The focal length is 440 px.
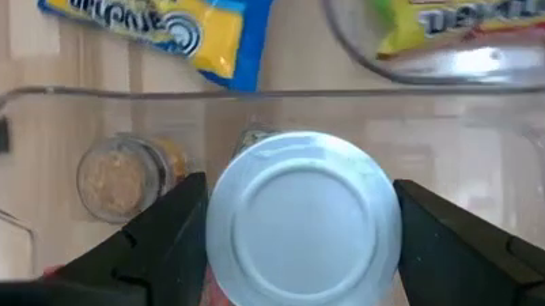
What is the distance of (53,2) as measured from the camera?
240mm

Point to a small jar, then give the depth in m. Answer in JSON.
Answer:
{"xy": [117, 177], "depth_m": 0.194}

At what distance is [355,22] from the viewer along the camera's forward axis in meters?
0.232

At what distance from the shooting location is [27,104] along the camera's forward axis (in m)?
0.261

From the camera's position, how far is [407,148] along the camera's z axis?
0.768 feet

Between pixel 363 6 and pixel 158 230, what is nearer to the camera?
pixel 158 230

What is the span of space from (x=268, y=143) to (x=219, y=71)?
12.2 centimetres

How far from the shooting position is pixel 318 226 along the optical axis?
0.097m

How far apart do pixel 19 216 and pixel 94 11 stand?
13.5 centimetres

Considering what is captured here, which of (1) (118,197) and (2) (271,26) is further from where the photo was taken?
(2) (271,26)

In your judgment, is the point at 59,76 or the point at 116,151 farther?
the point at 59,76

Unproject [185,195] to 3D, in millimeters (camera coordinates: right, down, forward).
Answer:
(-18, 9, 93)

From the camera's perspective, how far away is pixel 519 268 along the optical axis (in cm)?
6.5

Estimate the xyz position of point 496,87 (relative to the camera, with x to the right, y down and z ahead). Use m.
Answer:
(0.115, -0.034, 0.226)

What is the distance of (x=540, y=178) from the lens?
0.226m

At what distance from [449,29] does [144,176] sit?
0.483 ft

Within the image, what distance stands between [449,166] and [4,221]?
0.261 meters

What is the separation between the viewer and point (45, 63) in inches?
10.16
